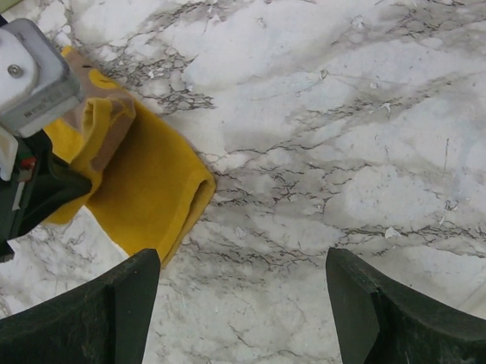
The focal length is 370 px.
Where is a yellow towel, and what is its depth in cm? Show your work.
Position in the image: (146, 200)
Edges: (62, 223), (150, 112)
Span in the image = √((150 − 62)² + (223 − 112)²) = 142 px
Real span ≈ 12.9 cm
Depth = focal length × real span ÷ span in the image = 370 × 12.9 ÷ 142 = 33.6 cm
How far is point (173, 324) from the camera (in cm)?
34.5
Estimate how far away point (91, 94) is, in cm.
36.8
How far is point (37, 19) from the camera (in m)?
0.479
